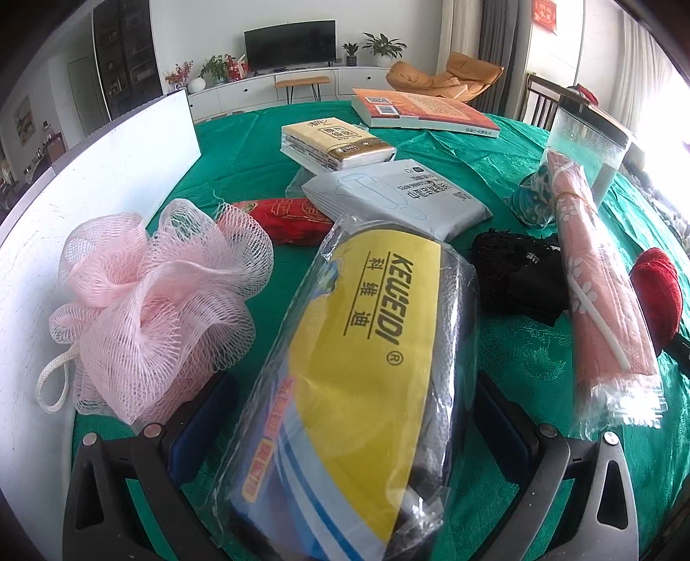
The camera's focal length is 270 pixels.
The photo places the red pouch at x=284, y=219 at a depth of 14.3 cm.
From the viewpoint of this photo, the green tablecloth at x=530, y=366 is 11.1 cm away.
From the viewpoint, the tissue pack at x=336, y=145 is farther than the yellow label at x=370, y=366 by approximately 9.2 cm.
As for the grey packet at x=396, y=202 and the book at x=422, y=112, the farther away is the book.
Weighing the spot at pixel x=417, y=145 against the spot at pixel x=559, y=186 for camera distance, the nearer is the spot at pixel x=559, y=186.
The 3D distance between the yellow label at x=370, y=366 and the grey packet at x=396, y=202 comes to 9.4 cm.
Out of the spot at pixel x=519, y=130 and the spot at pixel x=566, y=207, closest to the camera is the spot at pixel x=566, y=207.
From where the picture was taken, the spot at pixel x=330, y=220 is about 13.9 cm away.
